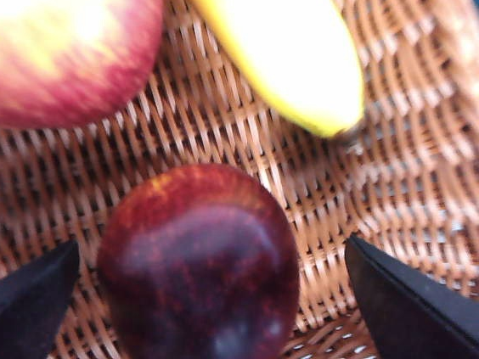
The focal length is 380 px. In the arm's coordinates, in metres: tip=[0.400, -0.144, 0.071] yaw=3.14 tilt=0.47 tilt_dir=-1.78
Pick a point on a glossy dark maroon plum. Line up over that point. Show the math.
Glossy dark maroon plum: at (200, 261)
Going straight down, the gripper lands at: (216, 248)
Error right in the picture: about -0.008 m
Error up in the picture: about 0.000 m
Picture right, in the arm's axes = (cos(yaw), sin(yaw)) = (cos(3.14), sin(3.14)) = (-1.000, 0.002)
Picture up, in the arm's axes = (-sin(yaw), cos(yaw)) = (-0.002, -1.000)
Move = error right * picture right + error up * picture up = -0.008 * (-1.000, 0.002) + 0.000 * (-0.002, -1.000) = (0.008, 0.000) m
Target = tip + move = (0.400, -0.144) + (0.008, 0.000) = (0.408, -0.144) m
Distance to move = sqrt(0.008^2 + 0.000^2) = 0.008 m
Lined up before moving (within 0.02 m)? 0.008 < 0.02, so yes
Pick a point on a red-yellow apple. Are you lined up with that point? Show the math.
Red-yellow apple: at (42, 32)
Going straight down, the gripper lands at: (216, 248)
Error right in the picture: about -0.043 m
Error up in the picture: about 0.052 m
Picture right, in the arm's axes = (cos(yaw), sin(yaw)) = (cos(3.14), sin(3.14)) = (-1.000, 0.002)
Picture up, in the arm's axes = (-sin(yaw), cos(yaw)) = (-0.002, -1.000)
Move = error right * picture right + error up * picture up = -0.043 * (-1.000, 0.002) + 0.052 * (-0.002, -1.000) = (0.043, -0.052) m
Target = tip + move = (0.400, -0.144) + (0.043, -0.052) = (0.443, -0.196) m
Distance to move = sqrt(0.043^2 + (-0.052)^2) = 0.067 m
Lined up (within 0.02 m)? 0.067 >= 0.02, so no
